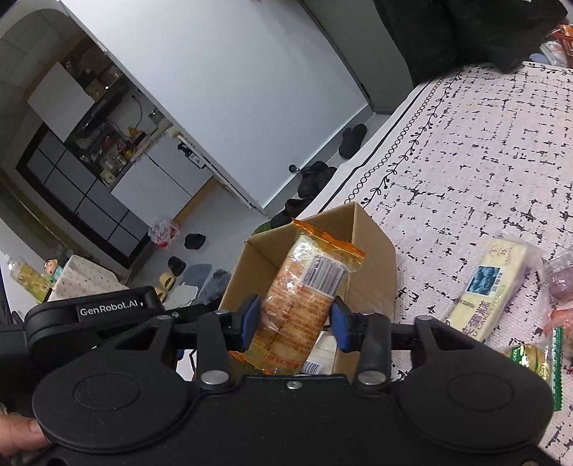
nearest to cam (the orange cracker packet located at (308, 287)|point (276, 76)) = orange cracker packet located at (308, 287)
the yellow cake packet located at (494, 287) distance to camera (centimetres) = 16
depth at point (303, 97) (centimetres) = 122
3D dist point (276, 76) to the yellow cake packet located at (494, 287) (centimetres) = 128
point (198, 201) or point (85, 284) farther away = point (198, 201)
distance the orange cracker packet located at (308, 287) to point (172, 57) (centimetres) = 123
